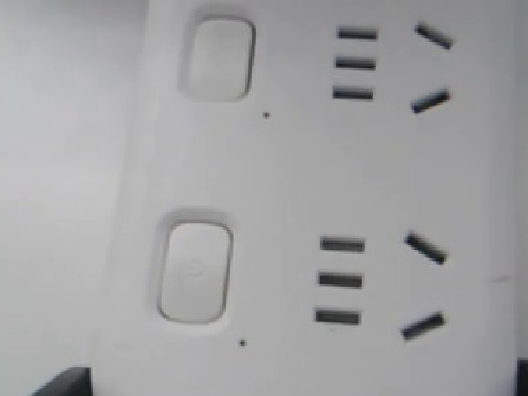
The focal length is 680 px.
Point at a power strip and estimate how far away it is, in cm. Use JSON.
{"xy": [308, 321], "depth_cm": 10.3}
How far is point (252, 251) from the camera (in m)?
0.106
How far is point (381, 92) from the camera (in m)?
0.114
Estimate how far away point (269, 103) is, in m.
0.114
